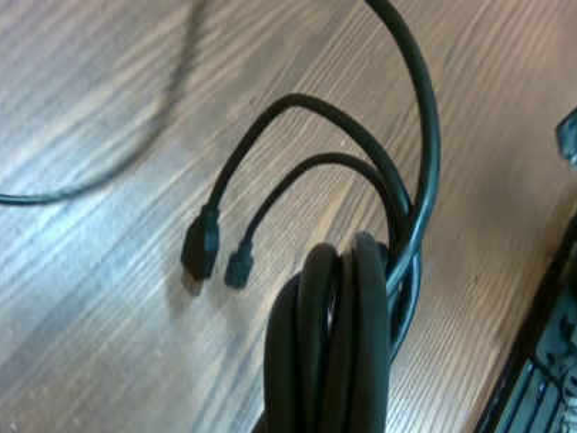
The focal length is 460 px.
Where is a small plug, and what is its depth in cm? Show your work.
Position in the image: (201, 235)
Edges: (193, 277), (209, 209)
Size in pixels = sqrt((209 - 193)^2 + (277 - 209)^2) = 70 px
Actual size ≈ 4.4 cm
Depth = focal length * actual size / size in pixels = 460 * 4.4 / 70 = 28.9 cm
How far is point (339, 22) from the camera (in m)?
0.362
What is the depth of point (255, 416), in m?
0.293
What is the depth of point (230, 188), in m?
0.304
